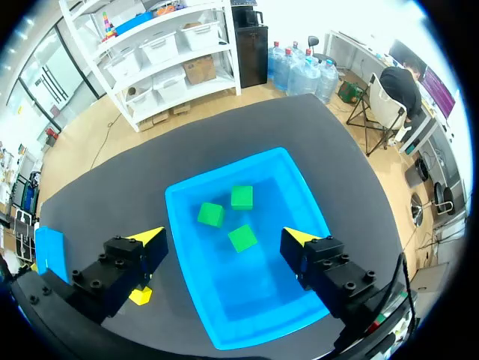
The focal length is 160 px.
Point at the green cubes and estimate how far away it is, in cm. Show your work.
Position in the image: (242, 238)
Edges: (232, 244), (253, 232)
Size in the image = sqrt((253 - 232)^2 + (244 - 232)^2) = 24 px
Real size ≈ 3.1 cm
Distance from the camera = focal length * real size / size in the image = 160 * 3.1 / 24 = 20.7 cm
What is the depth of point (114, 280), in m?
0.044
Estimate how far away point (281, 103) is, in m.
0.342
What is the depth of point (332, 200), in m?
0.233
